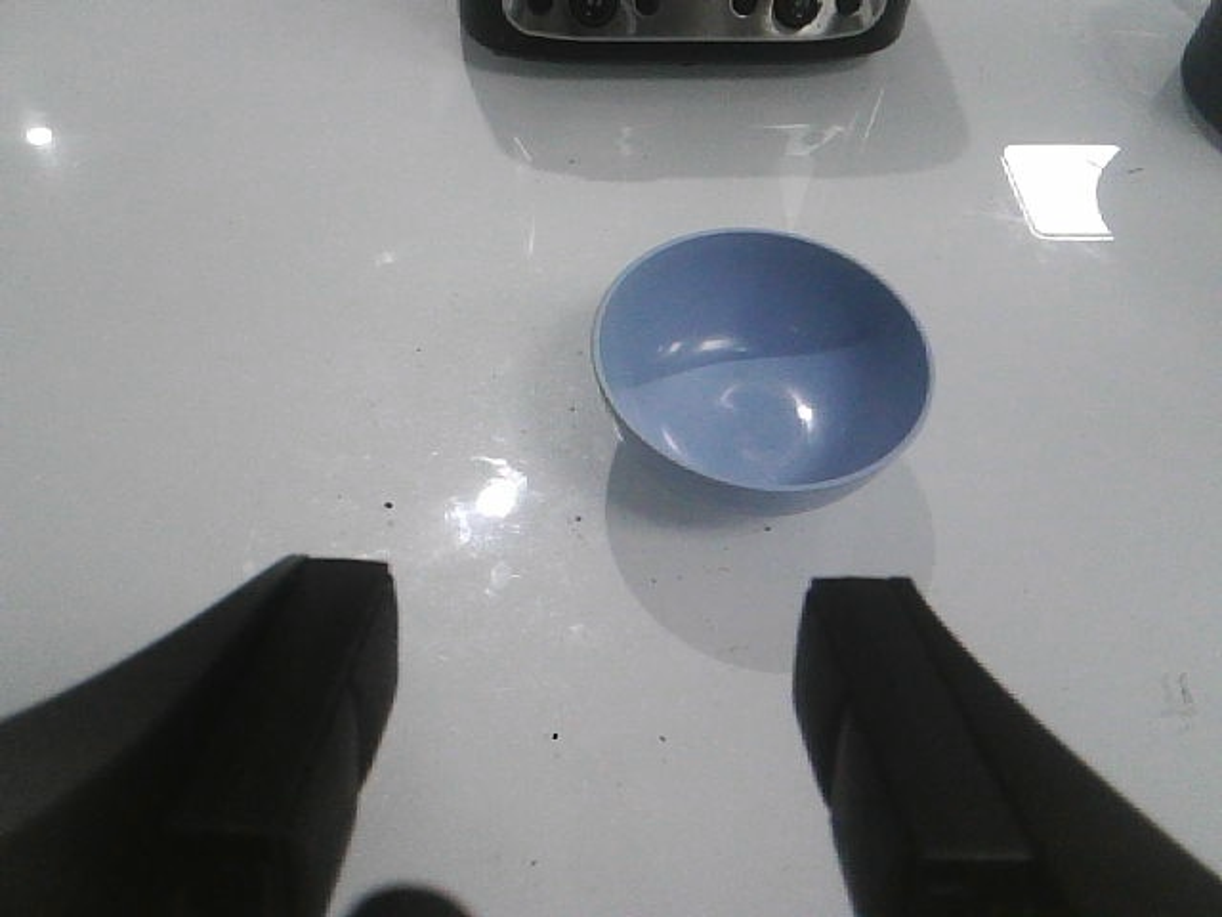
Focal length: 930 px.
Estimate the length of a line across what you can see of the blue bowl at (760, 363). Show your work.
Real span ~ 13.3 cm
Edge pixels: (606, 296), (917, 427)
Apparent span = sqrt((917 - 606)**2 + (427 - 296)**2) = 337 px
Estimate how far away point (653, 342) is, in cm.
42.1
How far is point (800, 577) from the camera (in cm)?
37.5
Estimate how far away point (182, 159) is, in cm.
50.7
